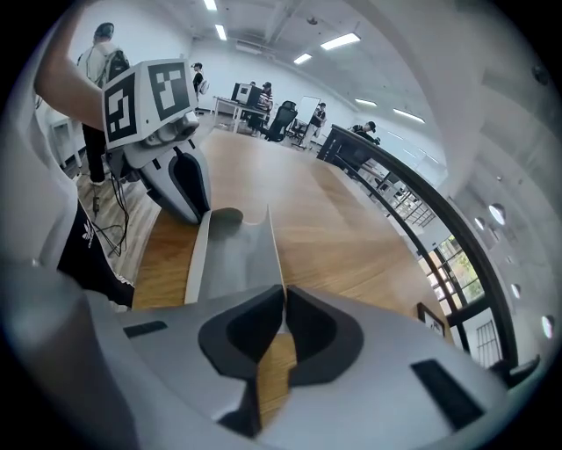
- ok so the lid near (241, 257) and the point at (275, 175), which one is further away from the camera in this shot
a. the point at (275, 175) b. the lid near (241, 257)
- a. the point at (275, 175)
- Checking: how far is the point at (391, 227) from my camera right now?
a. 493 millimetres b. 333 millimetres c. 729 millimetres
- a. 493 millimetres
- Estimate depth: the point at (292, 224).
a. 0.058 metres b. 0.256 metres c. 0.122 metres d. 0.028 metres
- b. 0.256 metres
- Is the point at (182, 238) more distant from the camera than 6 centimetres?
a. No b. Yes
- b. Yes
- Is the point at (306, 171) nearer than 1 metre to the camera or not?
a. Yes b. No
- a. Yes
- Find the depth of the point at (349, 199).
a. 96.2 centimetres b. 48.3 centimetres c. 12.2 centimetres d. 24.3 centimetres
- b. 48.3 centimetres
